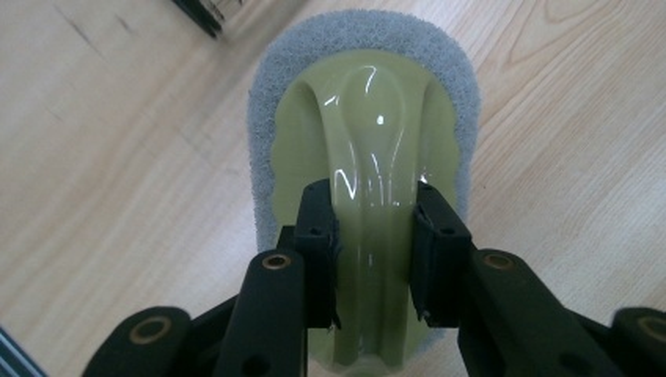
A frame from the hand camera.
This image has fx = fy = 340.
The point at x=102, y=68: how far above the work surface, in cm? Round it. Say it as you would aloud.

Zero centimetres

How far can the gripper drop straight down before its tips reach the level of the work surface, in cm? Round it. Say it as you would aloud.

Six centimetres

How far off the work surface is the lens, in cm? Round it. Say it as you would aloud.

Seventeen centimetres

